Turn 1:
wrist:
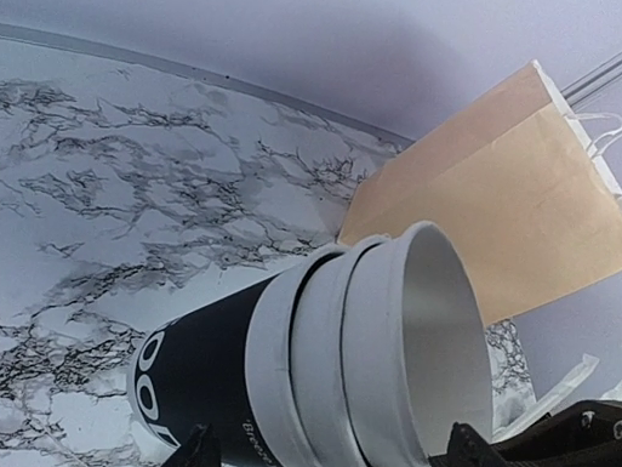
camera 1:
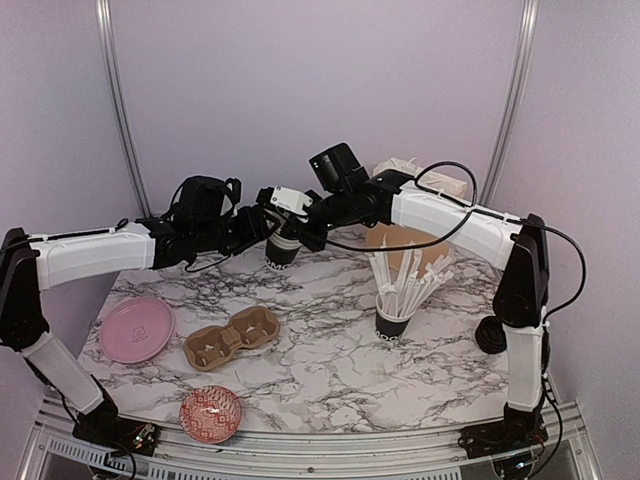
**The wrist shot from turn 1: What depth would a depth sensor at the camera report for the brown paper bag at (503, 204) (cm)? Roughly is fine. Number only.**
34

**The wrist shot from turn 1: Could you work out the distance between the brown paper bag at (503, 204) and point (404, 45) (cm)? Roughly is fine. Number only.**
27

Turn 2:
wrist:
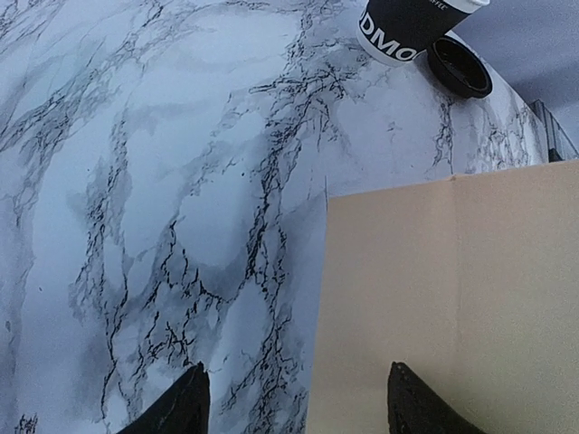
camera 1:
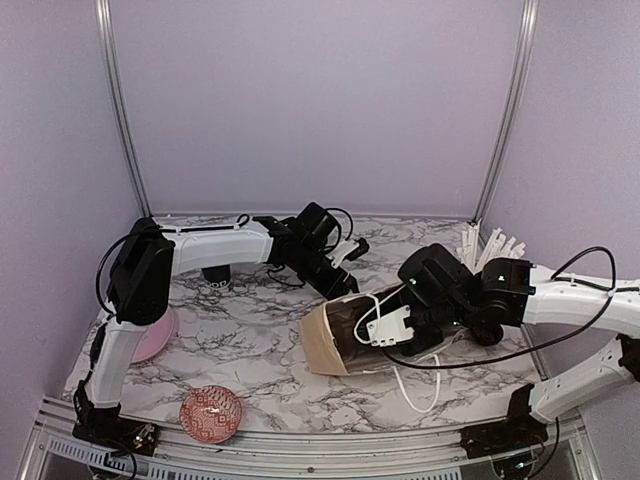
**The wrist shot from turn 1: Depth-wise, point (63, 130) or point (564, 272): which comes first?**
point (63, 130)

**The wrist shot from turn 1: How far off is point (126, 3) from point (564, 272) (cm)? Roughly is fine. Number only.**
53

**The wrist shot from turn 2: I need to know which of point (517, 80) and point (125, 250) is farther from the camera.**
point (517, 80)

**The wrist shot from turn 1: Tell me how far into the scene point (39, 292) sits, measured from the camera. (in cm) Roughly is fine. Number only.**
24

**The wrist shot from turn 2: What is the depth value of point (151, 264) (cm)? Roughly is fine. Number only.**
15

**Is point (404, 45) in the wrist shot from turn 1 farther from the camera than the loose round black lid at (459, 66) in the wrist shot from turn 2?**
yes

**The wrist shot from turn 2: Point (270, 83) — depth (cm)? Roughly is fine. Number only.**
21

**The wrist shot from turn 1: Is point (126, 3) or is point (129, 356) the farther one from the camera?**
point (126, 3)

